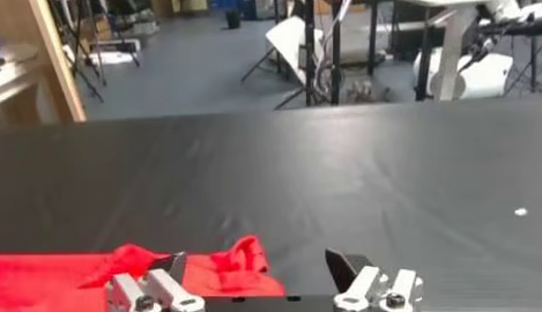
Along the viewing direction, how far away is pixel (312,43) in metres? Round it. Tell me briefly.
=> Depth: 2.24 m.
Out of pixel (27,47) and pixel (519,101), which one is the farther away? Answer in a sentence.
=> My answer is pixel (27,47).
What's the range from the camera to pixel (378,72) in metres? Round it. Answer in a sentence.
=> It's 3.25 m away.
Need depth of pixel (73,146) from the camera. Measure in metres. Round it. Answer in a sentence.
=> Pixel (73,146) sits about 0.49 m away.
